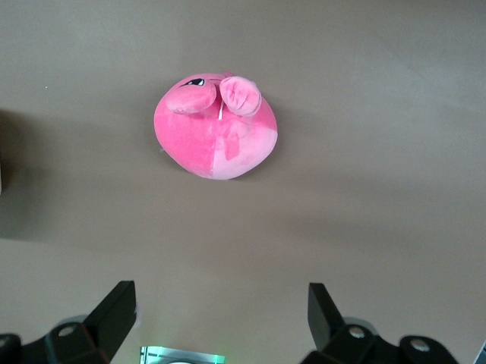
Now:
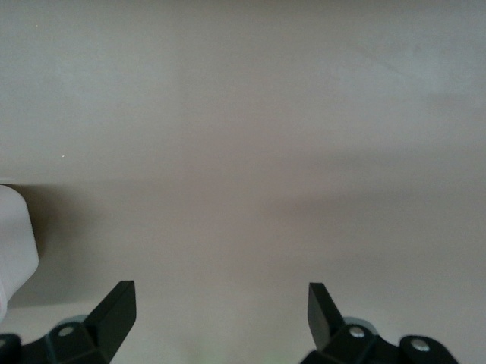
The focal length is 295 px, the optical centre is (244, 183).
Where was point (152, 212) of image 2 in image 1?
[129, 167]
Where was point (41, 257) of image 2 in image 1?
[4, 190]
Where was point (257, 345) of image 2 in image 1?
[212, 328]
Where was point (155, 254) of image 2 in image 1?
[124, 212]
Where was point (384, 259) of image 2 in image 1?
[360, 267]
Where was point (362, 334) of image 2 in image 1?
on the gripper
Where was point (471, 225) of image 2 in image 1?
[456, 251]
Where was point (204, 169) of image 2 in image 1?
hidden
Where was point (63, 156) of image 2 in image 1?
[46, 87]
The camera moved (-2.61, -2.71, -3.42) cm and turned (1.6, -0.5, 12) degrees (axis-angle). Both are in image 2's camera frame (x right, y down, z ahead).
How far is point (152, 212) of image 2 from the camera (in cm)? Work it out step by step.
Match in image 1: (129, 167)
Lens distortion: small
Without the rotation = (129, 167) rotated by (-1.6, 0.5, -12) degrees = (132, 199)
Disparity in x = 132 - 152 = -20 px
Pixels from centre = 132 - 244 = -112 px
Depth = (focal length · move right - pixels from centre · move ahead) / disparity = (295 · (-2.61) - (-112) · (-3.42)) / (-20) = (-769.95 - 383.04) / (-20) = -1152.99 / (-20) = 57.6 cm
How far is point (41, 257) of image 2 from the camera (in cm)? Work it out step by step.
Match in image 1: (4, 190)
Lens distortion: small
Without the rotation = (4, 190) rotated by (-1.6, 0.5, -12) degrees = (15, 247)
Disparity in x = 15 - 41 = -26 px
Pixels from centre = 15 - 244 = -229 px
Depth = (focal length · move right - pixels from centre · move ahead) / disparity = (295 · (-2.61) - (-229) · (-3.42)) / (-26) = (-769.95 - 783.18) / (-26) = -1553.13 / (-26) = 59.7 cm
